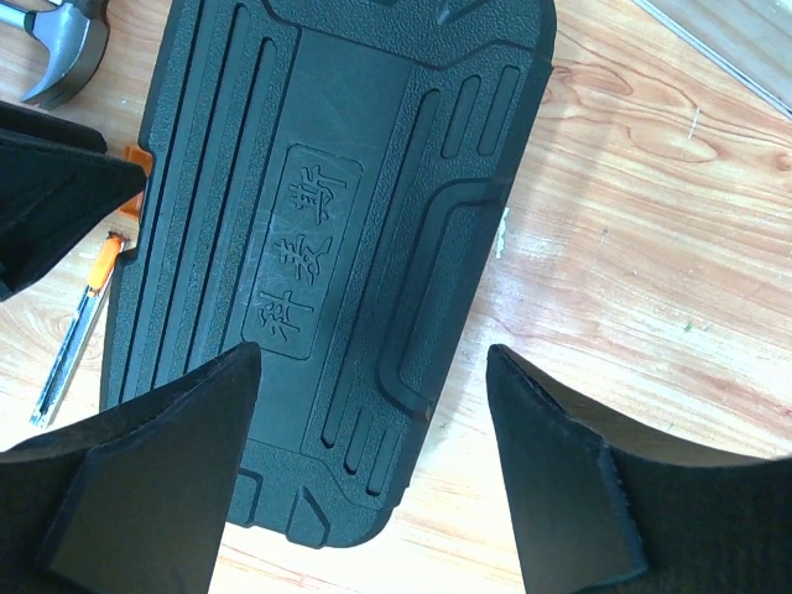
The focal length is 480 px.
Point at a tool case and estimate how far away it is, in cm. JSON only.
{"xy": [334, 141], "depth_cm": 17.4}
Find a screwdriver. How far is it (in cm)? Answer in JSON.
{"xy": [83, 322], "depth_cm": 26.1}
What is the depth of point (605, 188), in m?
0.234
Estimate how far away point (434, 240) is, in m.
0.179
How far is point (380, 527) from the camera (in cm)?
20.6
